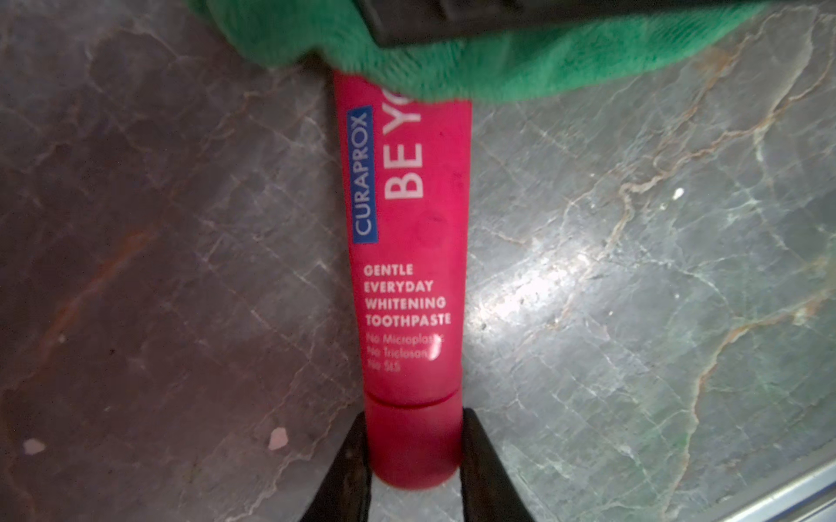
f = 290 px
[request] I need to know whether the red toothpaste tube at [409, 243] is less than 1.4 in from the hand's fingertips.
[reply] no
